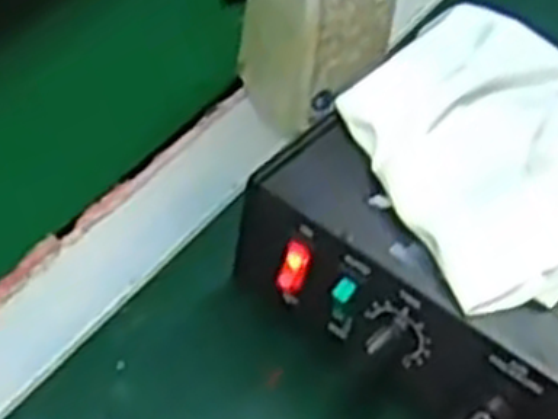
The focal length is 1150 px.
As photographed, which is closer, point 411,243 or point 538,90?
point 411,243

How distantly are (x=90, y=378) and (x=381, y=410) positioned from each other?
0.109 meters

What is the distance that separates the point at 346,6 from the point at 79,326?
17.2cm

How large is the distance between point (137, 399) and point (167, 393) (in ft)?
0.039

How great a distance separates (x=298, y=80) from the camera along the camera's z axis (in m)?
0.510

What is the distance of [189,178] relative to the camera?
49.6 cm

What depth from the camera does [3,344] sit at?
431 mm

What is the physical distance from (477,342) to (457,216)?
46 mm

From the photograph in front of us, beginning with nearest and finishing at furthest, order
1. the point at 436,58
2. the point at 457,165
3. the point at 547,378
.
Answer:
the point at 547,378, the point at 457,165, the point at 436,58

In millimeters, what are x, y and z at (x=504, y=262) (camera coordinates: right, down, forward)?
(78, 19, 405)

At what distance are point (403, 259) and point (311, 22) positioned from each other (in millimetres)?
127

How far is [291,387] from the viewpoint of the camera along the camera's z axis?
0.433 metres

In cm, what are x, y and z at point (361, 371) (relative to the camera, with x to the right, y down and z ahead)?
(3.1, 6.1, 43.2)

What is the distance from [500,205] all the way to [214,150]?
144 mm

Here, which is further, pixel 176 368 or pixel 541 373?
pixel 176 368

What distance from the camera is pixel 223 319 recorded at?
449 mm

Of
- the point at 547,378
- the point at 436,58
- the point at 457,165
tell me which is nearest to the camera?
the point at 547,378

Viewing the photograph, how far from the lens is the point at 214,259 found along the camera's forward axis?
465 millimetres

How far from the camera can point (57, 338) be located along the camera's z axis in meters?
0.435

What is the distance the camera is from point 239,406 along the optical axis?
16.79 inches

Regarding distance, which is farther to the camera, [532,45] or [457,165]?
[532,45]

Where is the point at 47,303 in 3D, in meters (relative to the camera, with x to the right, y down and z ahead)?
(-0.091, 0.037, 0.449)

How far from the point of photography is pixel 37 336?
0.436m
